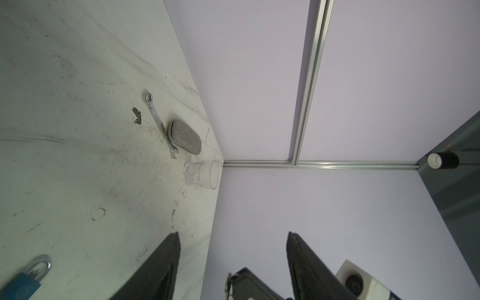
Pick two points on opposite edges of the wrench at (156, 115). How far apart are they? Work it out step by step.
Physical size ≈ 17.2 cm
Endpoints: (145, 92), (176, 157)
Size in pixels = √((176 - 145)² + (157 - 92)²) = 72 px
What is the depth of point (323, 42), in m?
0.44
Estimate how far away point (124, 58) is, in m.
0.30
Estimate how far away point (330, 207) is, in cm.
77.6
